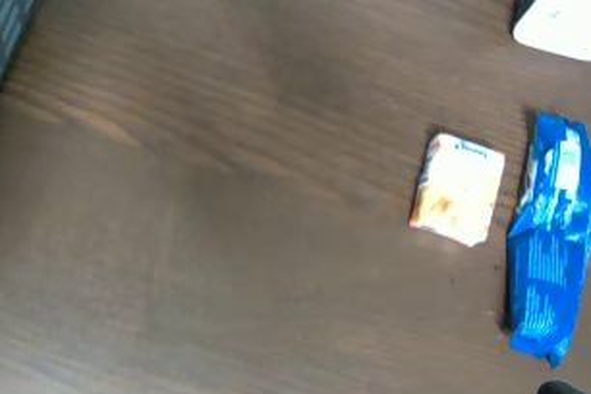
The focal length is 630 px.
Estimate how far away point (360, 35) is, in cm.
52.5
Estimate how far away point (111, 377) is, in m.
0.434
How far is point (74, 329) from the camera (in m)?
0.440
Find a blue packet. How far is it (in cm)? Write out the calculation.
Pixel: (557, 209)
Endpoints: (525, 351), (577, 123)
Size in the image = sqrt((577 - 525)^2 + (351 - 123)^2) = 234 px
Actual size: about 18.3 cm
Depth = focal length * actual size / size in the image = 630 * 18.3 / 234 = 49.3 cm
